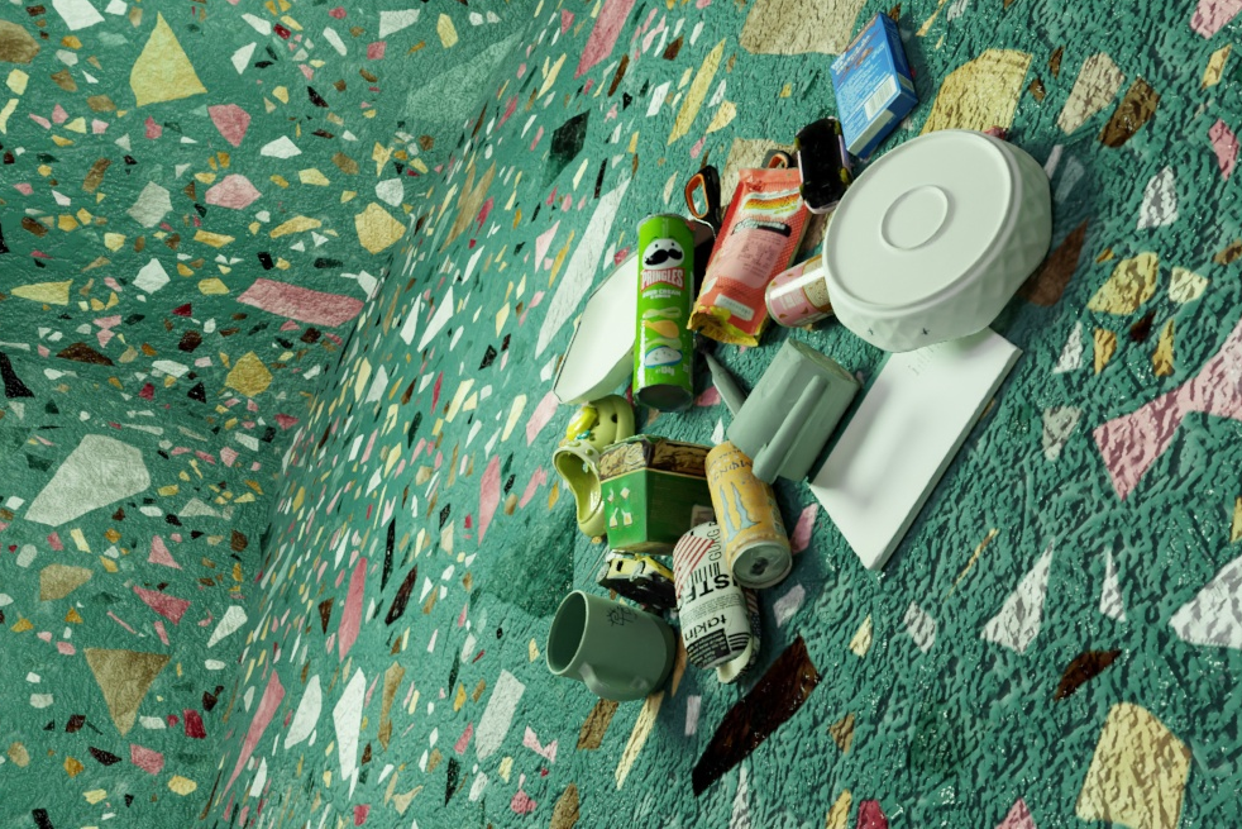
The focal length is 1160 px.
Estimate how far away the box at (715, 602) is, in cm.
106.1
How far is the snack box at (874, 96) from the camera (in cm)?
120.7
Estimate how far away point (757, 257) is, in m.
1.22
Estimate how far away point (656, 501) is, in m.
1.12
